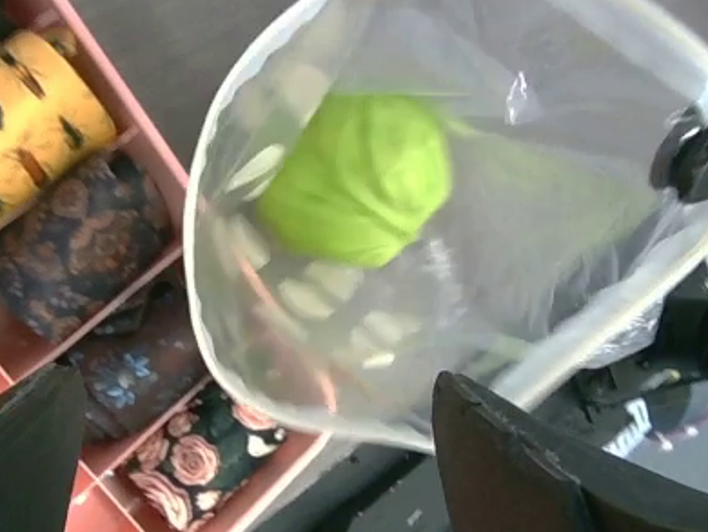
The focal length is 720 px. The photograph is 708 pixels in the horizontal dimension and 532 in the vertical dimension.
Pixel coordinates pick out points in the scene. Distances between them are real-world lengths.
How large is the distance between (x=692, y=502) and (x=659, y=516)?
11 millimetres

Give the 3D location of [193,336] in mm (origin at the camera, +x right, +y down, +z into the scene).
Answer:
(-74, 33, 323)

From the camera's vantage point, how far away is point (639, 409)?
0.650 metres

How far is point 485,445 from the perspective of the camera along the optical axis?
115mm

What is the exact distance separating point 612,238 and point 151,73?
11.16 inches

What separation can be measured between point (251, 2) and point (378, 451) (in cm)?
31.3

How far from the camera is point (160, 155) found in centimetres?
31.9

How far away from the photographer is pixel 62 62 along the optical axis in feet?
0.916

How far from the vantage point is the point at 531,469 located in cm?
9.6

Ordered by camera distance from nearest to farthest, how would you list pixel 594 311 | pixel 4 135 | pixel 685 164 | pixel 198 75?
pixel 685 164
pixel 594 311
pixel 4 135
pixel 198 75

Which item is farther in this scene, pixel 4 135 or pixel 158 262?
pixel 158 262

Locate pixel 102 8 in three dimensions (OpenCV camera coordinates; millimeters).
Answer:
(-139, -143, 386)

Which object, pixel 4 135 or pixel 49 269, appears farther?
pixel 49 269

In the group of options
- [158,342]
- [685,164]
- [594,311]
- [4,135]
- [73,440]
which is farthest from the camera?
[158,342]

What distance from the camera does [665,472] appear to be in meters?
0.672

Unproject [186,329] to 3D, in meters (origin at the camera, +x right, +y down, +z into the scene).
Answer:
(-0.077, 0.029, 0.321)

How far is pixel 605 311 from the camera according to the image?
213mm

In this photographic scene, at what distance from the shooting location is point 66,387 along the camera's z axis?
0.129 metres

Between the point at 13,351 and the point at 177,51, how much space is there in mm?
201

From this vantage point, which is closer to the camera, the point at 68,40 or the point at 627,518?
the point at 627,518

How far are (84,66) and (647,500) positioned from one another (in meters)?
0.293

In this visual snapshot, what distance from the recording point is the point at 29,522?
10.8 centimetres

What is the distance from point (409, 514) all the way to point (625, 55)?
0.382 meters
